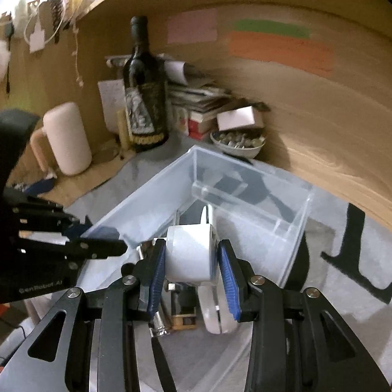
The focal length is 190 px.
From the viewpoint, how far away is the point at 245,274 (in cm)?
8.1

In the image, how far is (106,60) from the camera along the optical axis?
326 millimetres

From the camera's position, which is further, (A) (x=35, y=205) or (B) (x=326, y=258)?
(B) (x=326, y=258)

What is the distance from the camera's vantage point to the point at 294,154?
0.343m

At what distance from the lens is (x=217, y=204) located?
264 mm

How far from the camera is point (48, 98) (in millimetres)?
267

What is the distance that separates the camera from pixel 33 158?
0.965 feet

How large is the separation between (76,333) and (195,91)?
1.168 ft

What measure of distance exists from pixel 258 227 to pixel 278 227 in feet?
0.091

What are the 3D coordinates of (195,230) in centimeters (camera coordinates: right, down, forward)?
(0.0, 2.1, 11.4)

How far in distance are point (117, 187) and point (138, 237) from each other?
0.126 meters

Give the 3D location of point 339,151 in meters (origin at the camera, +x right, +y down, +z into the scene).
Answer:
(0.276, -0.087, 0.272)

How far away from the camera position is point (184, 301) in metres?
0.153

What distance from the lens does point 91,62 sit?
0.301 meters

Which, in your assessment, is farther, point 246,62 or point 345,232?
point 246,62

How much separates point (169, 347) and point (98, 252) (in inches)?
4.41

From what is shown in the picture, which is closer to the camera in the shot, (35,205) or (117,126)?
(35,205)
